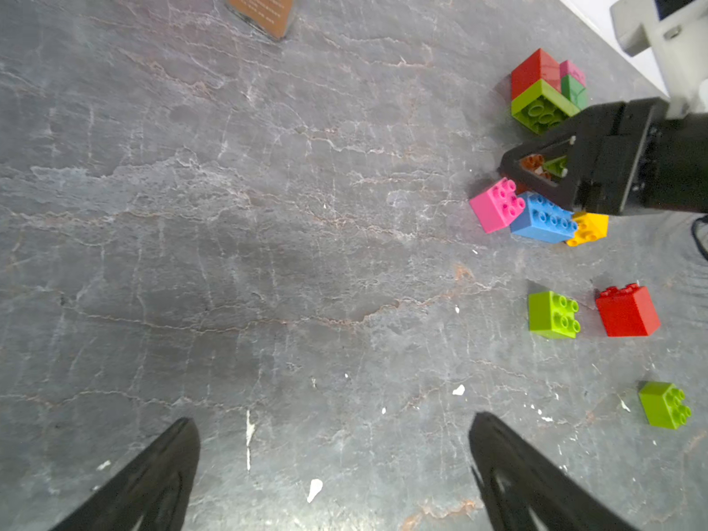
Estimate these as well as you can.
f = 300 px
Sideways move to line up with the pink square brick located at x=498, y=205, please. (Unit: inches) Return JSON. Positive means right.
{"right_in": 5.4}
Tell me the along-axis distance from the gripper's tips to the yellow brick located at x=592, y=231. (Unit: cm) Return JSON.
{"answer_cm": 20.7}
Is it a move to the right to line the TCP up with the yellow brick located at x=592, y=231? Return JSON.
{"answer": true}
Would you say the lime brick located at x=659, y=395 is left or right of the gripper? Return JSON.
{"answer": "right"}
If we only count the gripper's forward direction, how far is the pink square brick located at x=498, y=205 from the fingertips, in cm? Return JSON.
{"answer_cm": 17.6}
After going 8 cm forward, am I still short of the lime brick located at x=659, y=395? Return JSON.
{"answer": true}
